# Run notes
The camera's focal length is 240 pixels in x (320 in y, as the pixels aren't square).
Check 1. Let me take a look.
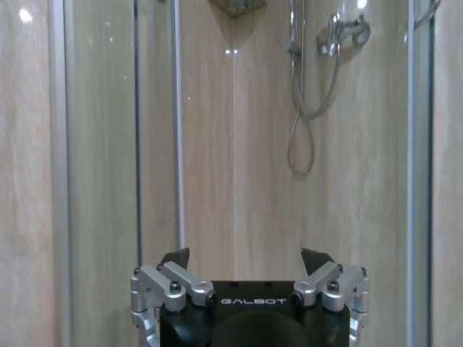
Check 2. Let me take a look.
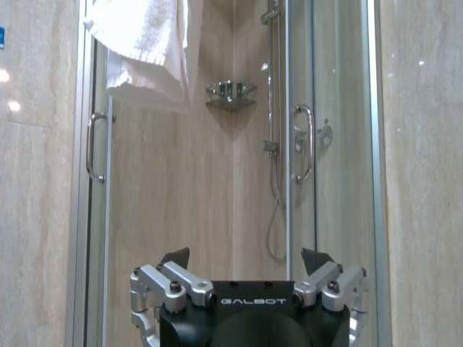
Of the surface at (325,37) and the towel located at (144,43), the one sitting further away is the surface at (325,37).
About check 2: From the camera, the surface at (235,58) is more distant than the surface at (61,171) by 0.570 meters.
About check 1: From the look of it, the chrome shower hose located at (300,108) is 1.098 meters from the camera.
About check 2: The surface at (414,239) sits 0.745 meters from the camera.
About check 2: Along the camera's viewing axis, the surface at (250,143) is 1.374 meters out.
